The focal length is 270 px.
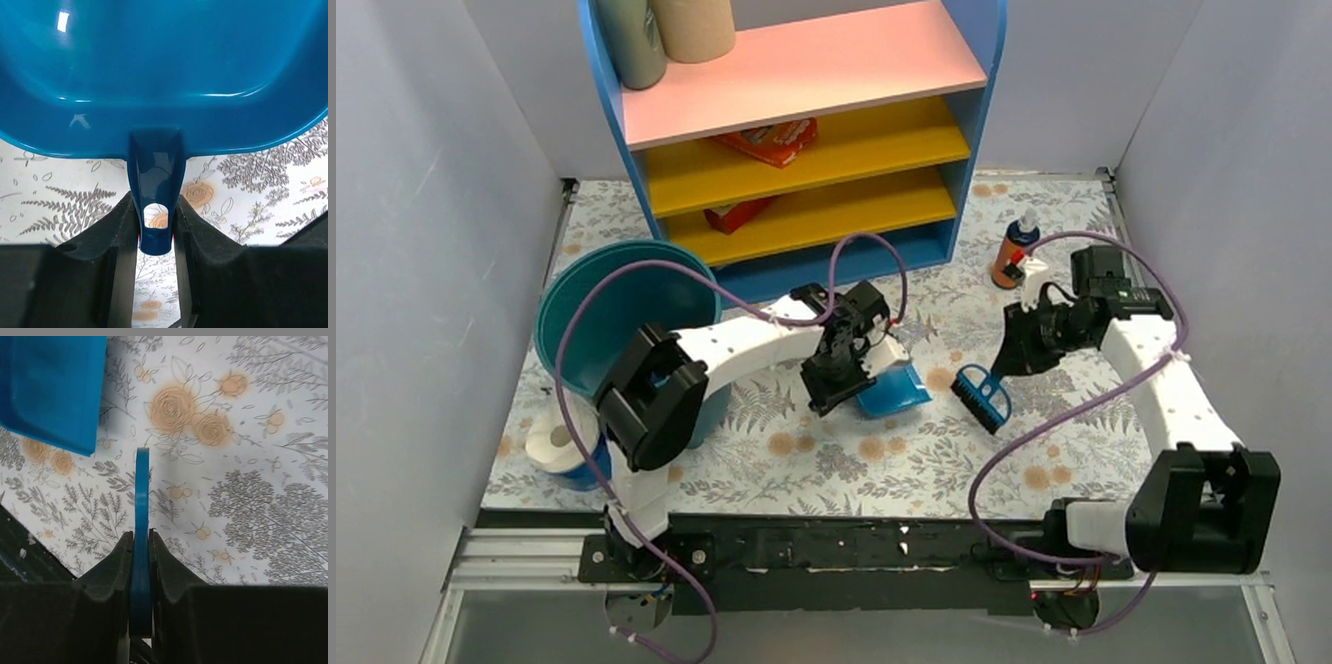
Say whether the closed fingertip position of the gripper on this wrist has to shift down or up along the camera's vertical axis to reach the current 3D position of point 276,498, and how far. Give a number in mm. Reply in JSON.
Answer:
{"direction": "up", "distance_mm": 22}

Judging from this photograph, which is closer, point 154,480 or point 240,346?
point 240,346

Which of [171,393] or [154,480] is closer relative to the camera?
[171,393]

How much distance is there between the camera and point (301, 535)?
237 mm

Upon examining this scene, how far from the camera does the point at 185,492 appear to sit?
26.2 cm

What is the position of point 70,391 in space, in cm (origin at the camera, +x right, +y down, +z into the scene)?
(-8.7, -10.1, 24.4)

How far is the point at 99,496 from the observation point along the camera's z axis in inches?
11.66

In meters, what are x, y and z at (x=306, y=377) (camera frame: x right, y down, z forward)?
(0.107, -0.092, 0.210)

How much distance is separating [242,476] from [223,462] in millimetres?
21

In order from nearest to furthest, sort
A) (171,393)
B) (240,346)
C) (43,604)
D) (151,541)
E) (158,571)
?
(43,604) < (158,571) < (151,541) < (240,346) < (171,393)

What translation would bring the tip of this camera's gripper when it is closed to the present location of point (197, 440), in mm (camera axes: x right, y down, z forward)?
(43, -75, 98)

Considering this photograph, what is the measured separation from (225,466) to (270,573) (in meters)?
0.108

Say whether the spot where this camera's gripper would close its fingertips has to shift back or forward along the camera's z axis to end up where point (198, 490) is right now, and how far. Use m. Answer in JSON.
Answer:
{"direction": "forward", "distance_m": 0.109}

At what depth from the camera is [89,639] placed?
1.29 inches

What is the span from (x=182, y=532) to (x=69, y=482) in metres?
0.143

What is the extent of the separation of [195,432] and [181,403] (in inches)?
1.13

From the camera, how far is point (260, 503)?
242 millimetres

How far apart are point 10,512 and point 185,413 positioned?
0.900ft

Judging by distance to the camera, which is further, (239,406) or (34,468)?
(34,468)

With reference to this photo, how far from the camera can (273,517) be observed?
241mm

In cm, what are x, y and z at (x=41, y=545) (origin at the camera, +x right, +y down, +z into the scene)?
(-16.5, 6.1, 34.9)

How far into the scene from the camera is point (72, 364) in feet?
0.783

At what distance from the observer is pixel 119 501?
28.9cm

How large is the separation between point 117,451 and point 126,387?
0.062m

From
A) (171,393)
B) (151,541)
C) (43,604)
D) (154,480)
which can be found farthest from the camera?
(154,480)

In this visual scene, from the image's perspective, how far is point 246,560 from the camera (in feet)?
0.848

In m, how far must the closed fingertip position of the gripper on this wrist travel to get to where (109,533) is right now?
0.164
